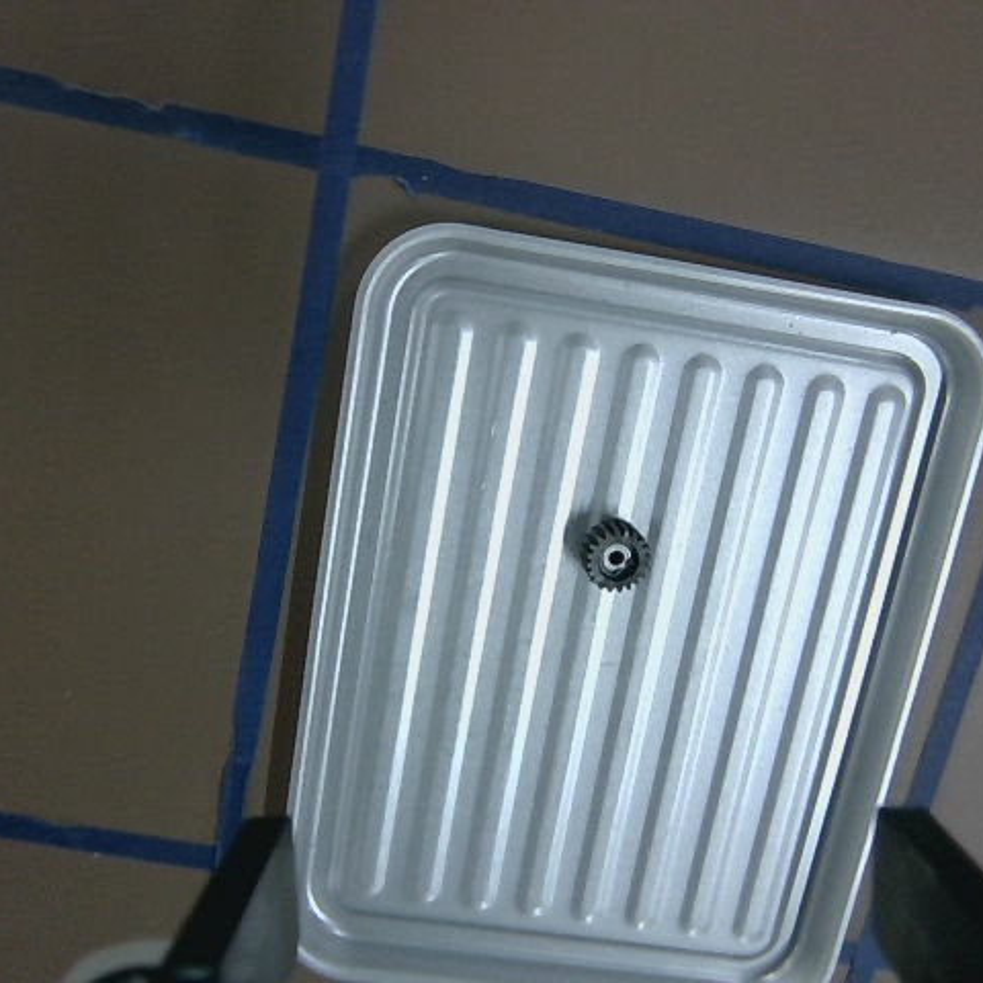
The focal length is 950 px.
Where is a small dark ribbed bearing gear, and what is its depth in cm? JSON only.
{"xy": [615, 551], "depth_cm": 30.9}
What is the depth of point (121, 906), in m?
0.34
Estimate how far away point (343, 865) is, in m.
0.34
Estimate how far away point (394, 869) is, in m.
0.34
